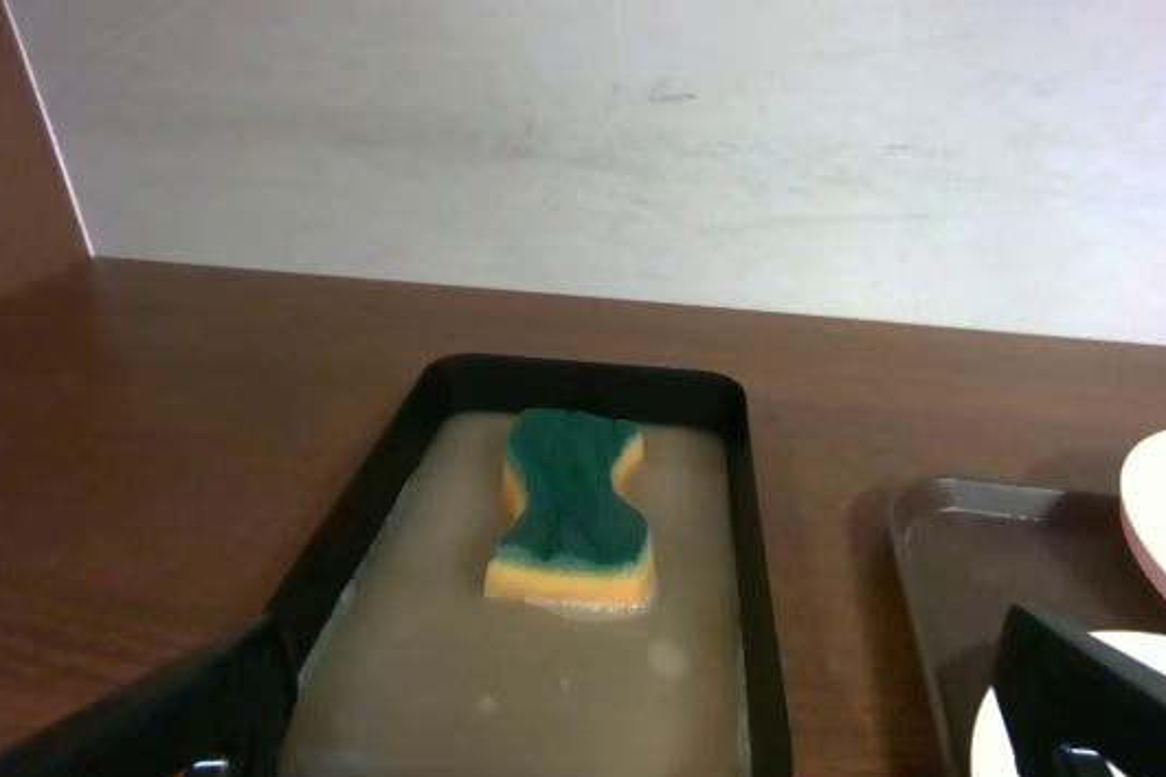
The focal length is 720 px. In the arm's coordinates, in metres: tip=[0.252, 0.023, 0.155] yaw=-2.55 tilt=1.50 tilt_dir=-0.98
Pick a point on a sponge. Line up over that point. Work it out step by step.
Sponge: pixel (572, 560)
Spot straight below the gripper: below the picture
Error right in the picture: about -0.025 m
Error up in the picture: about 0.167 m
Picture right, in the arm's axes = (cos(yaw), sin(yaw)) = (cos(-2.55), sin(-2.55)) = (-0.830, -0.558)
Picture up, in the arm's axes = (-sin(yaw), cos(yaw)) = (0.558, -0.830)
Move = error right * picture right + error up * picture up = -0.025 * (-0.830, -0.558) + 0.167 * (0.558, -0.830) = (0.114, -0.125) m
Goal = tip + move = (0.252, 0.023) + (0.114, -0.125) = (0.366, -0.102) m
Distance to move = sqrt(0.114^2 + (-0.125)^2) = 0.169 m
Lined up before moving (within 0.02 m)? 0.169 >= 0.02, so no
